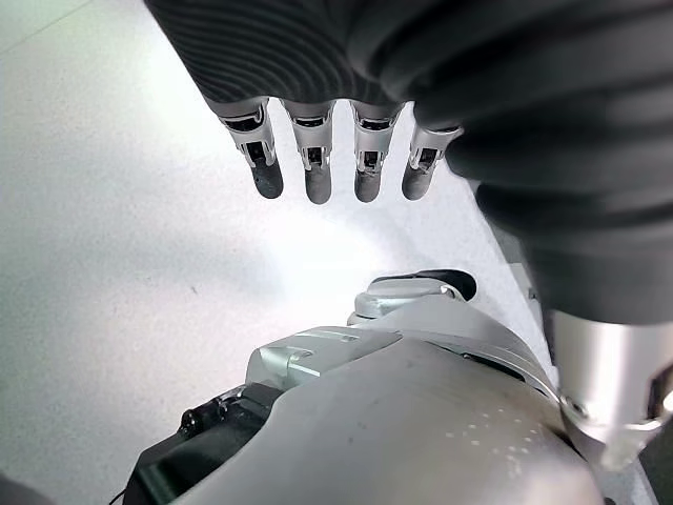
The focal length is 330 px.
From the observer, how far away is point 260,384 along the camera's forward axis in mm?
123

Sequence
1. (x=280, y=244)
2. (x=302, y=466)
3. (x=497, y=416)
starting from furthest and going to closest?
(x=280, y=244) → (x=497, y=416) → (x=302, y=466)

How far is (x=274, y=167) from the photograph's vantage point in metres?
0.16

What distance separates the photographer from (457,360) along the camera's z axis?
0.374 ft

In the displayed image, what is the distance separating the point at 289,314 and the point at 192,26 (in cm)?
60.5

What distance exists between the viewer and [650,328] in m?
0.07

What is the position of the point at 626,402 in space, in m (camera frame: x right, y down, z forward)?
(0.065, 0.030, 0.076)

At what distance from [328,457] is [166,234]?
730 millimetres

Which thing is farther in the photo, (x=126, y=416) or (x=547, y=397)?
(x=126, y=416)

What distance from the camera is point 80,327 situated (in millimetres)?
694

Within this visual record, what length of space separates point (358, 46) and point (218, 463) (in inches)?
3.86

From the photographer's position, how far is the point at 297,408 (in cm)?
8.3

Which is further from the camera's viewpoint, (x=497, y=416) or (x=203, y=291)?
(x=203, y=291)

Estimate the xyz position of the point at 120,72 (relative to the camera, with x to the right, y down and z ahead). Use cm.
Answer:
(-50.0, -44.7, 73.6)

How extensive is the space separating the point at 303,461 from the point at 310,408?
0.051 ft

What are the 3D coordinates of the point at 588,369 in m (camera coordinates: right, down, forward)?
(0.057, 0.023, 0.077)

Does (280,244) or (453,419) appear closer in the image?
(453,419)

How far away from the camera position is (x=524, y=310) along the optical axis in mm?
591

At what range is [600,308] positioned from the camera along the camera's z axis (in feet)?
0.22

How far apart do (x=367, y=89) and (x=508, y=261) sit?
23.87 inches

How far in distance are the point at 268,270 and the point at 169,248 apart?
21.6 cm

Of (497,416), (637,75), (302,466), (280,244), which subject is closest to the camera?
(637,75)

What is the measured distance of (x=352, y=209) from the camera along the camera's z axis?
25.55 inches
